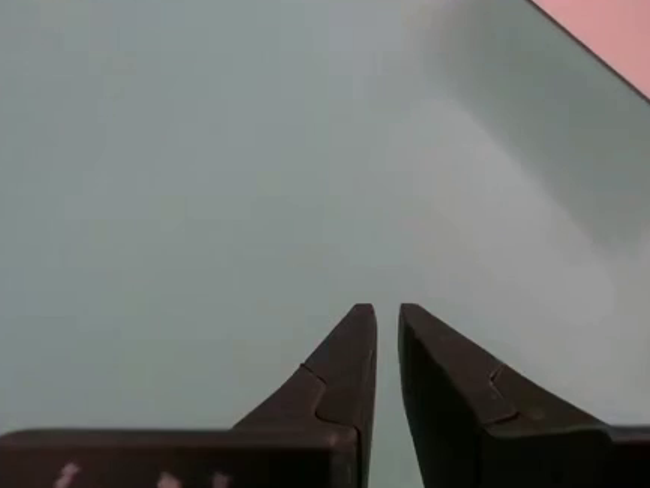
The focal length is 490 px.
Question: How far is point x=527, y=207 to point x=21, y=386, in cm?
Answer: 20.7 cm.

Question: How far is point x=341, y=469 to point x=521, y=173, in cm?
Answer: 20.5 cm.

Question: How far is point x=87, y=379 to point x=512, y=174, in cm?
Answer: 18.9 cm.

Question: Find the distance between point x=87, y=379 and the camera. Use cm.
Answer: 17.7 cm.

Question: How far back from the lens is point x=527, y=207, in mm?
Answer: 205 mm.

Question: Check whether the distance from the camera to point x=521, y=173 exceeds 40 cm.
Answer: No.

